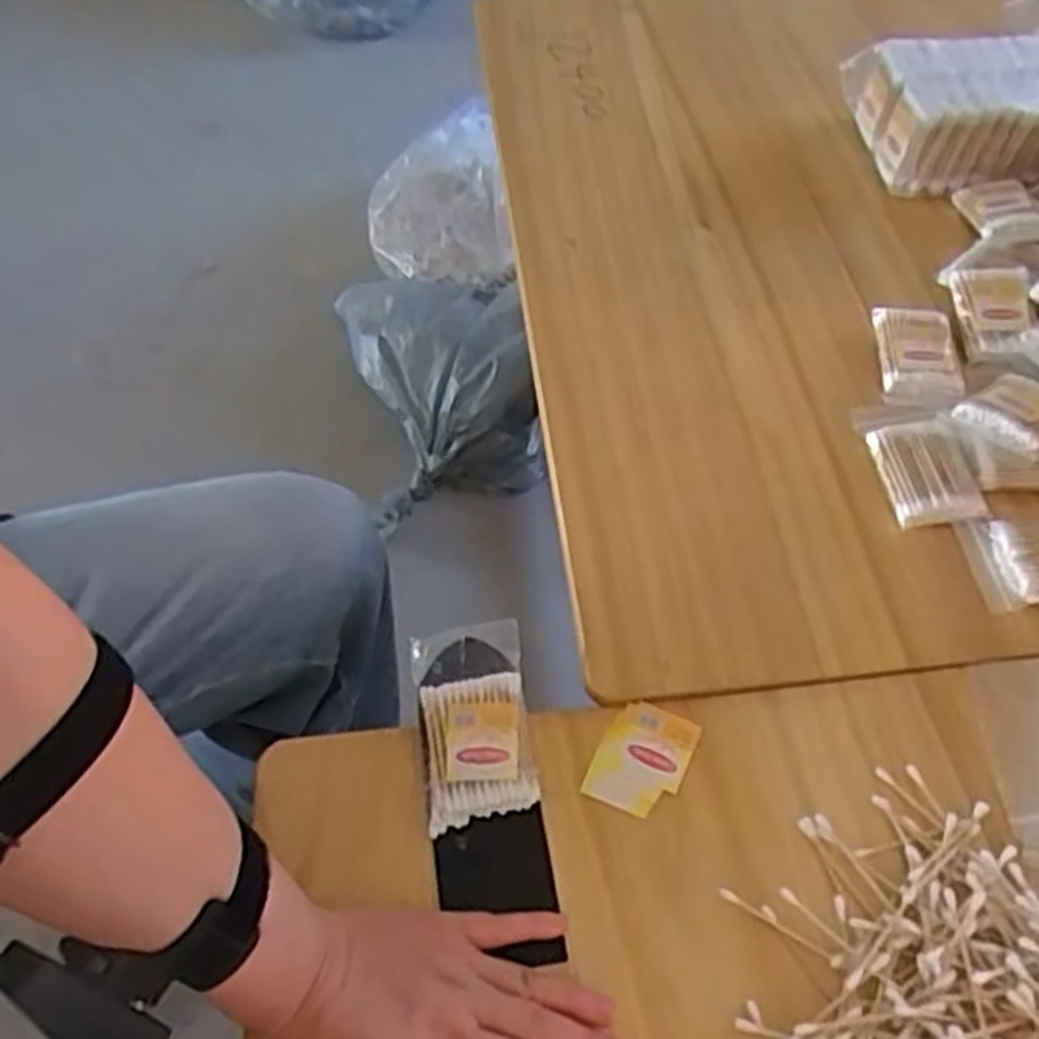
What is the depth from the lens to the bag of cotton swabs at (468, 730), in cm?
54.9
